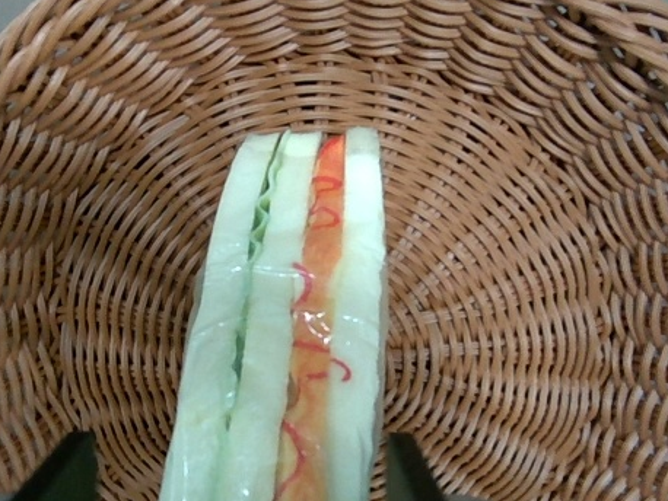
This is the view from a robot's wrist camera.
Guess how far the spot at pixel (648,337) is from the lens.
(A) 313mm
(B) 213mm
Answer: (B) 213mm
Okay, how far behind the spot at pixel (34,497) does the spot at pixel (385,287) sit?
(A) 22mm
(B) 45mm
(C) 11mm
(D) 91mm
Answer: (B) 45mm
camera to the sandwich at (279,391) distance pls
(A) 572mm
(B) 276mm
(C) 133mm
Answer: (C) 133mm
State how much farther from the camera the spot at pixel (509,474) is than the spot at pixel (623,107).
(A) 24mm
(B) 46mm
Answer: (B) 46mm
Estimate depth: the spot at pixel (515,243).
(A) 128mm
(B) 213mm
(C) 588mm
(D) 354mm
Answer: (B) 213mm
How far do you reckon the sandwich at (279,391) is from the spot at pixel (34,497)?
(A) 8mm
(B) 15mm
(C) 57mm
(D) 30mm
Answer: (C) 57mm
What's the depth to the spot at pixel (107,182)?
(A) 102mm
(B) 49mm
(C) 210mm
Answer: (C) 210mm
